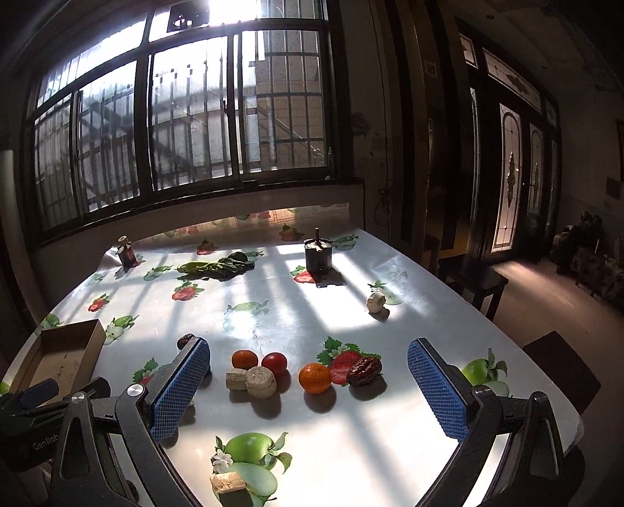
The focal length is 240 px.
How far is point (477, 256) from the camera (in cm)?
196.5
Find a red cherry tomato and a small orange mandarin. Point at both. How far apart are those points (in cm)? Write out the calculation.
Red cherry tomato: at (274, 363), depth ~ 25.7 cm
Small orange mandarin: at (314, 378), depth ~ 23.0 cm
Difference in the image plane ~ 4.5 cm
Depth difference = 25.7 - 23.0 = 2.7 cm
Total distance = sqrt(difference in the image plane**2 + depth difference**2) = sqrt(4.5**2 + 2.7**2) = 5.2 cm
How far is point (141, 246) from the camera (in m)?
0.69
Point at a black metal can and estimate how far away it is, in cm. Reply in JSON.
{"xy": [318, 257], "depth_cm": 49.0}
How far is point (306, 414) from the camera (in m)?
0.22
